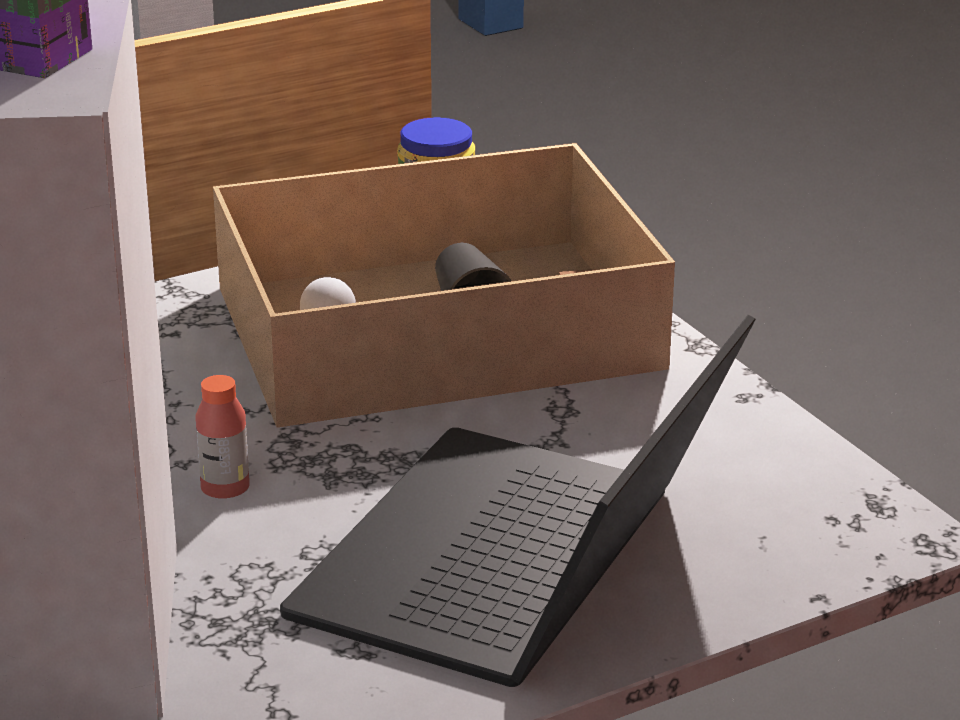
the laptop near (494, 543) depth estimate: 184 cm.
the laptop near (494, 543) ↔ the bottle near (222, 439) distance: 26 cm.
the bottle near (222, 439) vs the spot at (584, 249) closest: The bottle near (222, 439).
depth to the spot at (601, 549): 169 cm.
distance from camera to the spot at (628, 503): 169 cm.
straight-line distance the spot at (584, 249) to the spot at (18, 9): 100 cm.
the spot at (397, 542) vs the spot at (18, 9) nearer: The spot at (18, 9).
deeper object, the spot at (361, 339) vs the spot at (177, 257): The spot at (177, 257).
